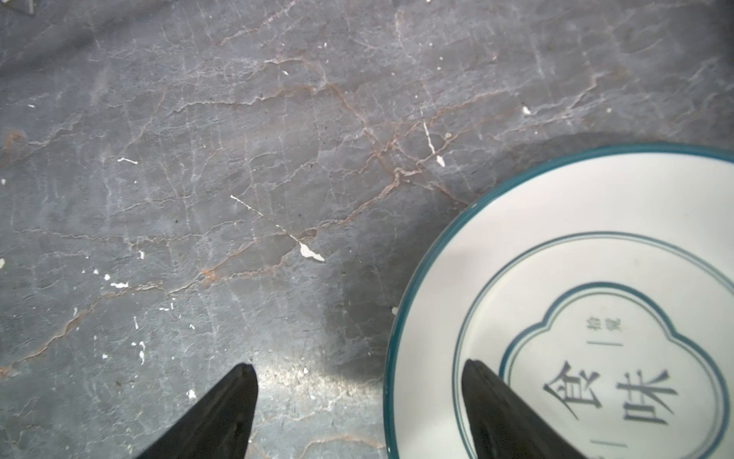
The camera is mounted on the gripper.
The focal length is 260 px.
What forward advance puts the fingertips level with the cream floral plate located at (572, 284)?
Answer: Approximately 30 millimetres
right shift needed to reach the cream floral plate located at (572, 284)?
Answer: Yes
